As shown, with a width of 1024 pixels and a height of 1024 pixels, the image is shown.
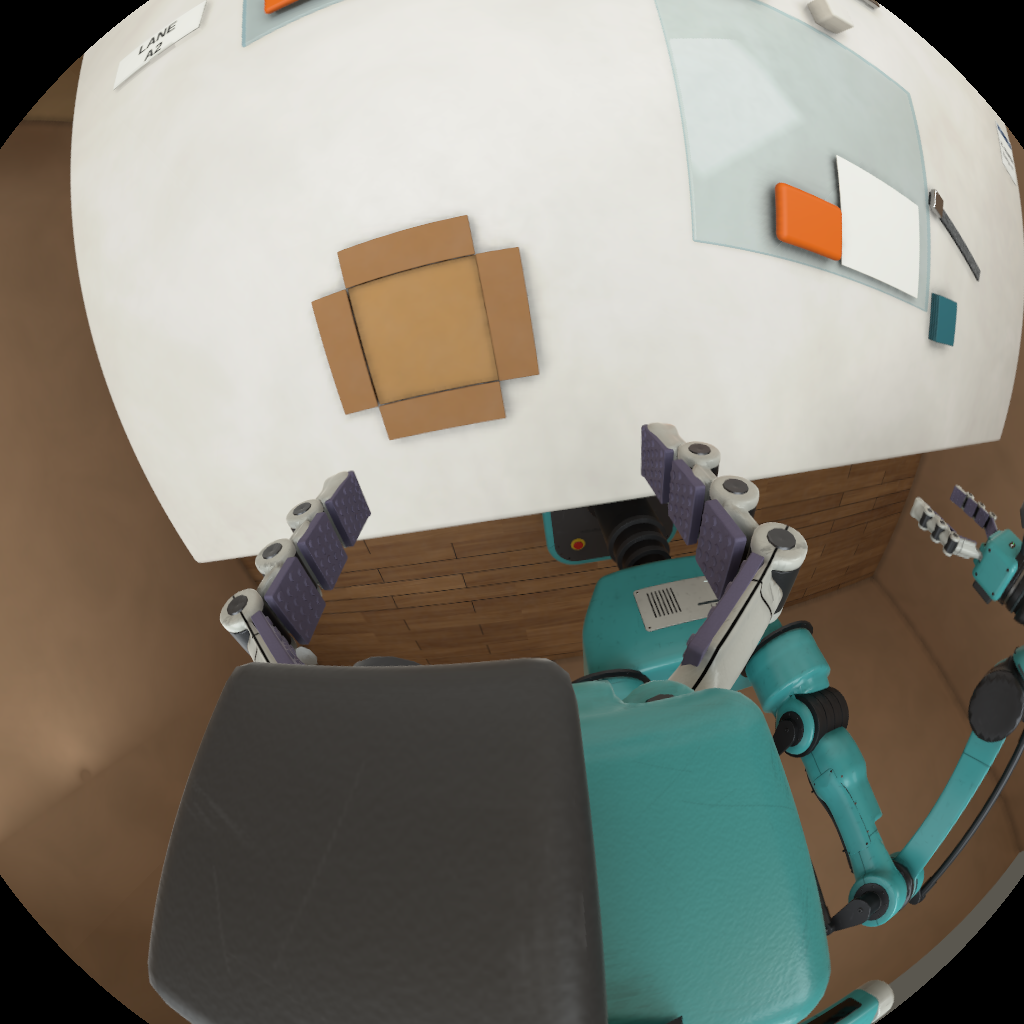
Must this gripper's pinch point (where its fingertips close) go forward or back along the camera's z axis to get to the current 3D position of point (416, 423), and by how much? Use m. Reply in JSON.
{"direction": "forward", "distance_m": 0.324}

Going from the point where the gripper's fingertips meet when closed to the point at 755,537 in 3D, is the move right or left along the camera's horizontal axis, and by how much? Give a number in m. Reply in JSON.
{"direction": "right", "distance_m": 0.064}

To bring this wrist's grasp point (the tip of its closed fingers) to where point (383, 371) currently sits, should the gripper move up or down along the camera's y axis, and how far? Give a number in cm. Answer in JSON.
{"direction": "up", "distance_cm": 16.0}

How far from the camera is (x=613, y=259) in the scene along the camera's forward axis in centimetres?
37.0

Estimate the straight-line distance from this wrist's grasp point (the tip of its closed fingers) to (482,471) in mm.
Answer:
384

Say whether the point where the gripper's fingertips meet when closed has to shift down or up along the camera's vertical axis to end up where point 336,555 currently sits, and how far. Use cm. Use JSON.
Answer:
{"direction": "down", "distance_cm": 3.2}

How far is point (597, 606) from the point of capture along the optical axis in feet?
2.32

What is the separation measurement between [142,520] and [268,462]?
1.21 meters

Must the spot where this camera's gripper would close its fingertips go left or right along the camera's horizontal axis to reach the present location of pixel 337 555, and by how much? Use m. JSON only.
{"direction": "left", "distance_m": 0.057}

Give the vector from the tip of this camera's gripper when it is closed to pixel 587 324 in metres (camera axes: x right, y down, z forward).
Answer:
(0.098, -0.212, 0.268)

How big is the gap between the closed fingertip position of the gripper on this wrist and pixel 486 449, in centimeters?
36.9

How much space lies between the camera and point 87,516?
2.370 feet

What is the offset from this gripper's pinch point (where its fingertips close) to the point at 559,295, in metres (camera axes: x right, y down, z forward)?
(0.062, -0.240, 0.248)

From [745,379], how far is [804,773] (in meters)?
1.92

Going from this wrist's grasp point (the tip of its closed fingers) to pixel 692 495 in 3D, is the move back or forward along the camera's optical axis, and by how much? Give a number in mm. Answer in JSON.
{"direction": "back", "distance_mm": 47}

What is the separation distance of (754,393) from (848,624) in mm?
2354

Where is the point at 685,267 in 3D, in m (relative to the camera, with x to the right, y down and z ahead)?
(0.217, -0.306, 0.369)

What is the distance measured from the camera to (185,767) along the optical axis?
2.857 ft

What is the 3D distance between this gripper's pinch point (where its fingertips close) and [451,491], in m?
0.41

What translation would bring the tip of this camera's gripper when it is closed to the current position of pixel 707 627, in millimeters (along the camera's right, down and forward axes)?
(42, 38, -87)
